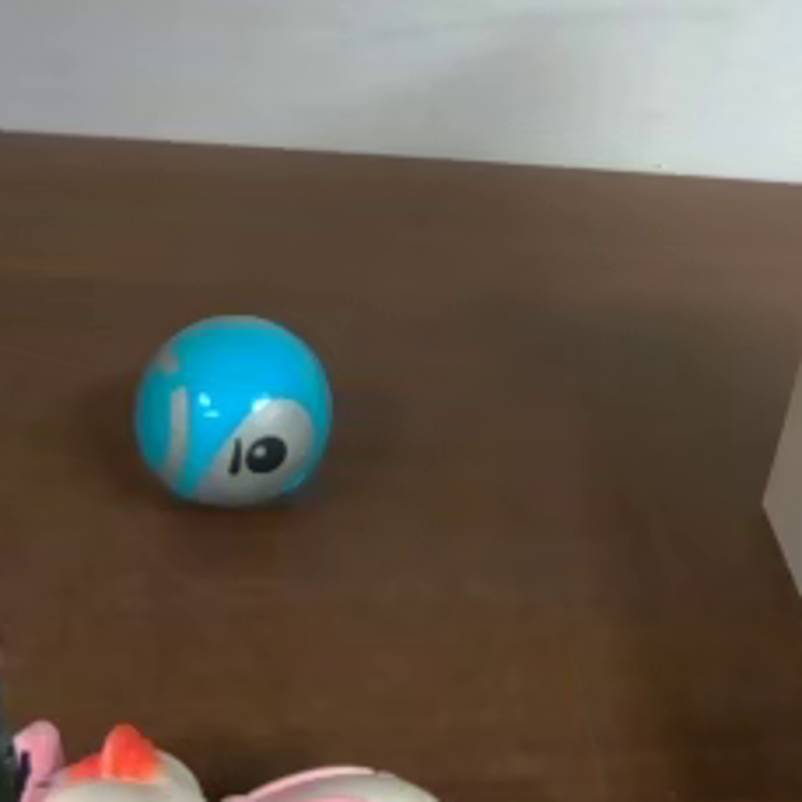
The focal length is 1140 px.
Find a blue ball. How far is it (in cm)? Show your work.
Pixel: (232, 393)
Endpoints: (138, 411), (330, 411)
Apparent size = 330 - 138 = 192 px
Actual size ≈ 5.6 cm
Distance = focal length * actual size / apparent size = 1140 * 5.6 / 192 = 33.2 cm
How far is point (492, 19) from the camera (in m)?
0.59
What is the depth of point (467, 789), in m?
0.28
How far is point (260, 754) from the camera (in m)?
0.29
